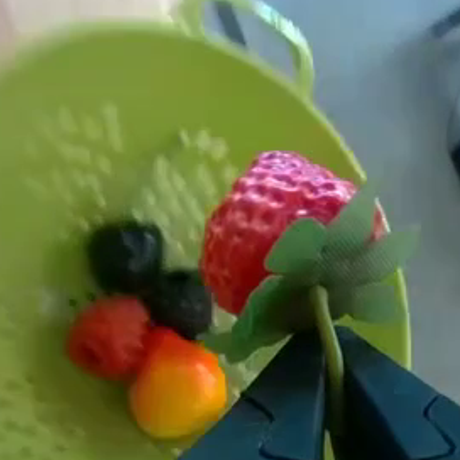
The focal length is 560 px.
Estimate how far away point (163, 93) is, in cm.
17.2
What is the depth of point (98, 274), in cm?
18.5
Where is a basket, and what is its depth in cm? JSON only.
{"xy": [114, 129], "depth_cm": 17.5}
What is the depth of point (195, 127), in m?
0.19
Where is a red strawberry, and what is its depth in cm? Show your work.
Location: (110, 327)
Edge pixels: (100, 375), (116, 298)
Span in the image = sqrt((116 - 100)**2 + (375 - 298)**2) = 79 px
Physical span ~ 2.4 cm
Distance from the camera = focal length * physical span / span in the image = 560 * 2.4 / 79 = 17.0 cm
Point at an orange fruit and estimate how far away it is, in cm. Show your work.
Location: (178, 386)
Edge pixels: (164, 436), (195, 342)
Span in the image = sqrt((195 - 164)**2 + (436 - 342)**2) = 99 px
Physical span ~ 3.0 cm
Distance from the camera = focal length * physical span / span in the image = 560 * 3.0 / 99 = 17.0 cm
